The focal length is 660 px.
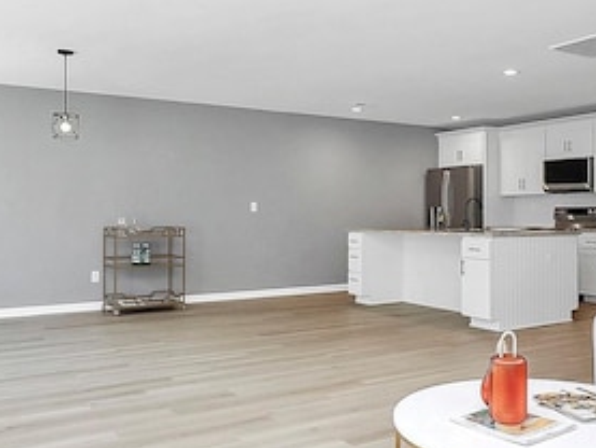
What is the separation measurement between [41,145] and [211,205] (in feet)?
6.40

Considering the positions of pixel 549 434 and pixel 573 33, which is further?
pixel 573 33

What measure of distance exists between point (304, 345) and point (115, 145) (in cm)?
348

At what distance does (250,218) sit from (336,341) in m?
3.10

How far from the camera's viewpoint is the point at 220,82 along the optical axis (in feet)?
21.7

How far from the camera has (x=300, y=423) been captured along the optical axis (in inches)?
134

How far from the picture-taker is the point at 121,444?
3.20 metres

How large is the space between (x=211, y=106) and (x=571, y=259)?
4.46 meters

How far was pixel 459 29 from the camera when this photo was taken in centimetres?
451

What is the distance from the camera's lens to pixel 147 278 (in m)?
7.68

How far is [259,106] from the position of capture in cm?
802

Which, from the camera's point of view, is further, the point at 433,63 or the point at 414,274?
the point at 414,274

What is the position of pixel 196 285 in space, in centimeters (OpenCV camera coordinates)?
(-116, 72, 792)

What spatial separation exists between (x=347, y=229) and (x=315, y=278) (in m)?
0.83

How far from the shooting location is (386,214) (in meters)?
9.20

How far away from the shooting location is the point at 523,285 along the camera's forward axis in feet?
19.3

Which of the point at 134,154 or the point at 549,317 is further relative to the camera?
the point at 134,154

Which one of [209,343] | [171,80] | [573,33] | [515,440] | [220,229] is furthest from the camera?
[220,229]

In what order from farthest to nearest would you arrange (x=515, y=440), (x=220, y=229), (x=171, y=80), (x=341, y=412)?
1. (x=220, y=229)
2. (x=171, y=80)
3. (x=341, y=412)
4. (x=515, y=440)

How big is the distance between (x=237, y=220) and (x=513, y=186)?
12.2ft

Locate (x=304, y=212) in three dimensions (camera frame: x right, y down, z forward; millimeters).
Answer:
(116, -157, 8629)

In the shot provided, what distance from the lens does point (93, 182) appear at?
7381mm

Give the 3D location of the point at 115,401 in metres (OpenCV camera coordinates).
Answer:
(-1.03, 1.01, 3.91)
